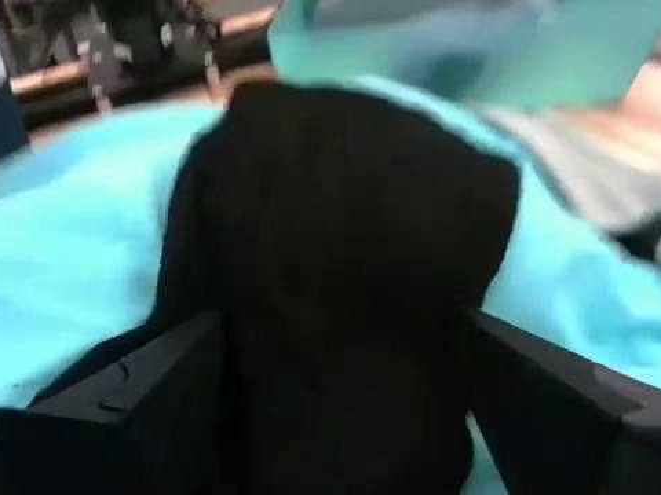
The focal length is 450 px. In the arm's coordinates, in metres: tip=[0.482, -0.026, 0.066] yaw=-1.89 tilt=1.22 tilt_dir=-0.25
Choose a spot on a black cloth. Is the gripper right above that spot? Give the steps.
Black cloth: pixel (340, 261)
Where the gripper would land: (344, 329)
Gap right in the picture ≈ 0.002 m
Gap up in the picture ≈ 0.011 m
Picture right, in the arm's axes = (cos(yaw), sin(yaw)) = (cos(-1.89), sin(-1.89)) = (-0.314, -0.949)
Picture up, in the arm's axes = (-sin(yaw), cos(yaw)) = (0.949, -0.314)
Move = gap right · picture right + gap up · picture up = 0.002 · (-0.314, -0.949) + 0.011 · (0.949, -0.314) = (0.010, -0.005) m
Goal = tip + move = (0.482, -0.026) + (0.010, -0.005) = (0.492, -0.031) m
Distance to move = √(0.010² + (-0.005)²) = 0.011 m
Lined up (within 0.02 m)? 0.011 < 0.02, so yes
